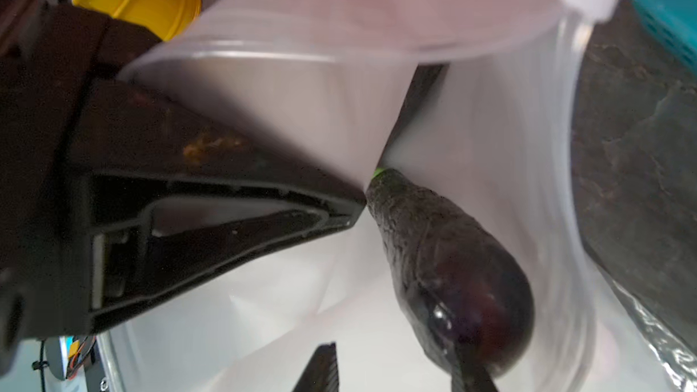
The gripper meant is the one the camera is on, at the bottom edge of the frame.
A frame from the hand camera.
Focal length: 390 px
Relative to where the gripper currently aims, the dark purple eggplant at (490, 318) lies 0.022 meters right and 0.014 meters up.
